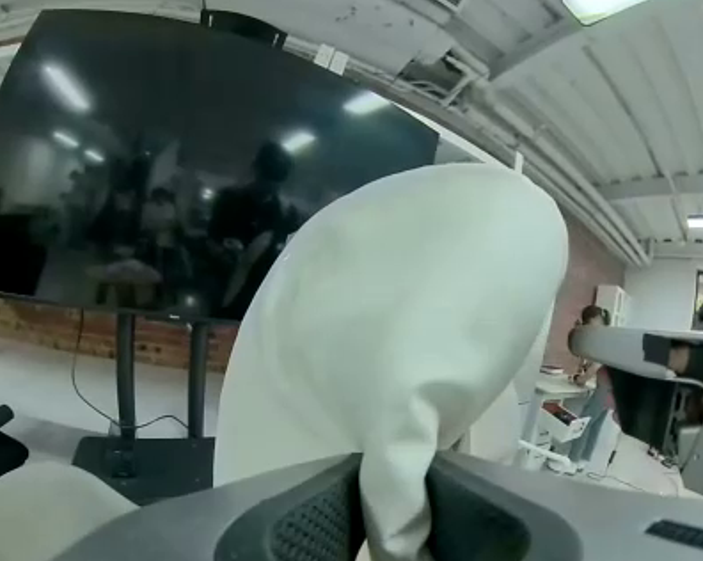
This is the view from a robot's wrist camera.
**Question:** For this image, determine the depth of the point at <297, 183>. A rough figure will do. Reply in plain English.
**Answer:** That's 25in.

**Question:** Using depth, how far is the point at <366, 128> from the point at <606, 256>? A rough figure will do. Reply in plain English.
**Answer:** Estimated: 146in.

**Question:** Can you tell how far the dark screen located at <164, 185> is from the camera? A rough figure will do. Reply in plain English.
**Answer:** Roughly 21in.

